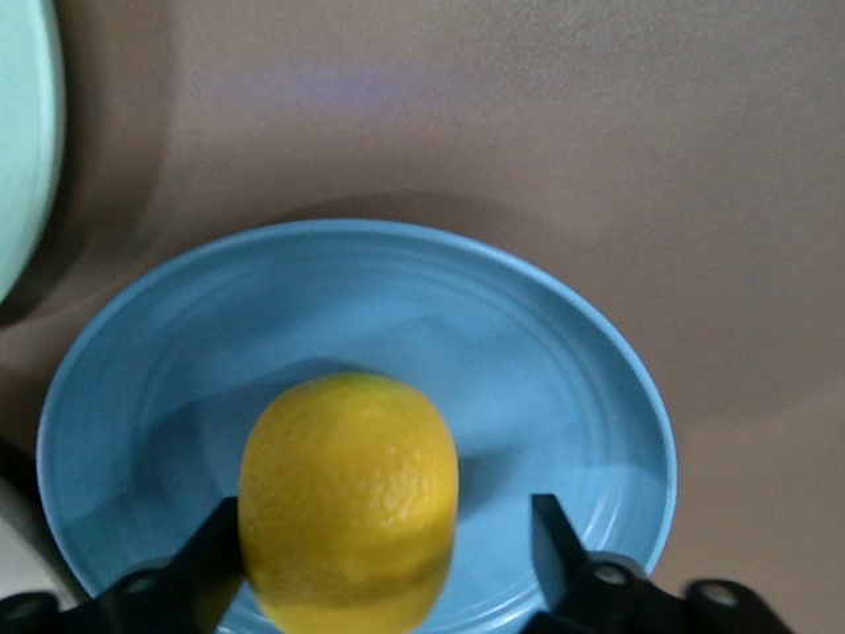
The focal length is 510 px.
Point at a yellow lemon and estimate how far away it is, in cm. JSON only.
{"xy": [350, 490], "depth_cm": 12.5}
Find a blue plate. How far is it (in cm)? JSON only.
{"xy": [528, 345], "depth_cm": 15.5}
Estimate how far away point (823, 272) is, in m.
0.15
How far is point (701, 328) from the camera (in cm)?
16.3
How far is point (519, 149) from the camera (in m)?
0.14
